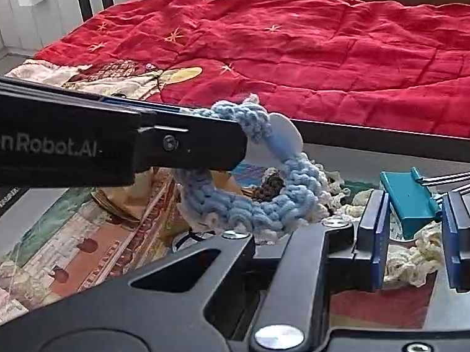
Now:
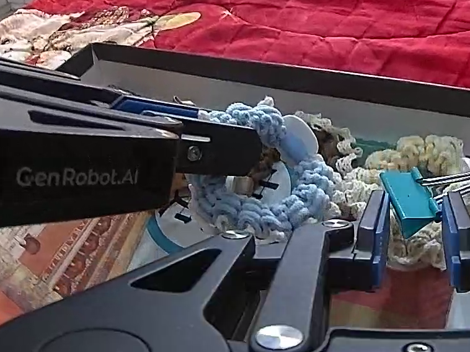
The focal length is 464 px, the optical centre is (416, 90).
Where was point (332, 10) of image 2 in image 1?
[322, 65]
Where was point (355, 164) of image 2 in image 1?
[344, 202]
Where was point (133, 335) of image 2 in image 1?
on the gripper
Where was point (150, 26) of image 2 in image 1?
[156, 80]
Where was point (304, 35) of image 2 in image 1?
[298, 89]
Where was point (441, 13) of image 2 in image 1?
[422, 65]
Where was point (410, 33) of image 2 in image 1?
[393, 85]
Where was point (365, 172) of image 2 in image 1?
[352, 208]
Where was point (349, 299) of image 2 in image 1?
[340, 313]
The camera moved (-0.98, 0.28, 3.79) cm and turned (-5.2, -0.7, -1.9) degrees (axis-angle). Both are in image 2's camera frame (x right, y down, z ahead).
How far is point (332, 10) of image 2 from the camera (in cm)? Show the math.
Match in image 1: (322, 65)
Lens distortion: small
Without the rotation = (322, 65) rotated by (5.2, 0.7, 1.9) degrees = (329, 20)
Parallax in y = 20 − 10 = 10 px
Pixels from centre = 20 − 90 = -70 px
Depth = (focal length × move down − pixels from centre × move ahead) ÷ parallax = (464 × 0.28 − (-70) × 3.79) ÷ 10 = (129.92 − (-265.3)) ÷ 10 = 395.22 ÷ 10 = 39.5 cm
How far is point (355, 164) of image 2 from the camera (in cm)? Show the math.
Match in image 1: (344, 202)
Lens distortion: small
Without the rotation = (344, 202) rotated by (5.2, 0.7, 1.9) degrees = (348, 156)
Parallax in y = 156 − 164 = -8 px, too small to triangulate
Depth ≈ 21.2 cm
